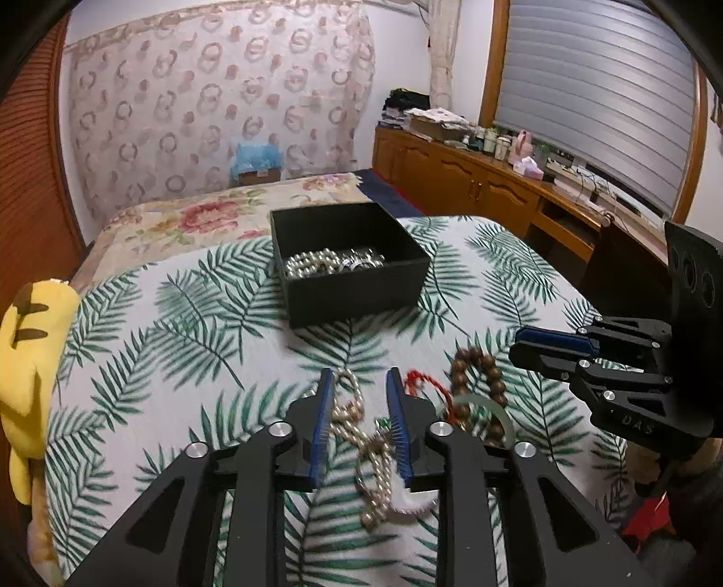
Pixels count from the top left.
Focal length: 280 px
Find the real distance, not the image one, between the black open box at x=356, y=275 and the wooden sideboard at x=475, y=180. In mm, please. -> 1479 millimetres
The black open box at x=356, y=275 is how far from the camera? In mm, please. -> 217 millimetres
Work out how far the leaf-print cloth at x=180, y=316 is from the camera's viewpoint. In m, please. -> 0.232 metres
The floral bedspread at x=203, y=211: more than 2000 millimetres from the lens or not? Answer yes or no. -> no
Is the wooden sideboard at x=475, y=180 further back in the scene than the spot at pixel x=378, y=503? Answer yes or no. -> yes
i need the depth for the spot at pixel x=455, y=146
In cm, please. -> 146.6 centimetres
